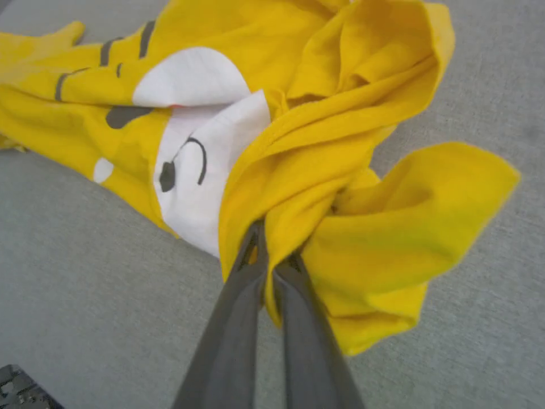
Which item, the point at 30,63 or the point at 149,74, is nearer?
the point at 149,74

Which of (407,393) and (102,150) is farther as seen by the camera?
(102,150)

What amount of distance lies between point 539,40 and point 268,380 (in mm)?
251

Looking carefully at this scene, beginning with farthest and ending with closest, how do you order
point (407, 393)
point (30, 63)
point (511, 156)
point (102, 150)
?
point (30, 63) > point (102, 150) > point (511, 156) > point (407, 393)

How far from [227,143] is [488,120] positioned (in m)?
0.14

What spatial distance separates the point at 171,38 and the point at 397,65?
0.13 metres

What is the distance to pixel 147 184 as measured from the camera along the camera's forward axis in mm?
164

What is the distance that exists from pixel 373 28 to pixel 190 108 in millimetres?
103

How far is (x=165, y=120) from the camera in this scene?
0.16m

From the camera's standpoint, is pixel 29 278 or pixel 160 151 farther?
pixel 29 278

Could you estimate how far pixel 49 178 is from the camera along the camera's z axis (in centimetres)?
20.0

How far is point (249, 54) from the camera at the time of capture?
0.15 metres

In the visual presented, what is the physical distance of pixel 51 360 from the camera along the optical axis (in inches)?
6.39

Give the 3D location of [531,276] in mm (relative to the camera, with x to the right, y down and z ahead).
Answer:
(116, 32, 127)

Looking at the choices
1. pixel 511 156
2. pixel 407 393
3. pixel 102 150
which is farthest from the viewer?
pixel 102 150

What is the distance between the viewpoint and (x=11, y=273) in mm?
187

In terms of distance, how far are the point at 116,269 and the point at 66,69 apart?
144mm

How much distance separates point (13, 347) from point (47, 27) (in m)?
0.31

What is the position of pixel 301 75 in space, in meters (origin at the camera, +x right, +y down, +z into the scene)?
(0.014, -0.061, 0.134)

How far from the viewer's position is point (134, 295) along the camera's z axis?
16.1 centimetres

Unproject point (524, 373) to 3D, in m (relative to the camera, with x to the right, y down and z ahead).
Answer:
(0.107, 0.071, 0.118)

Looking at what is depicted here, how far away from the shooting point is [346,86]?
0.12 m

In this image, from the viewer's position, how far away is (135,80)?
15.9cm
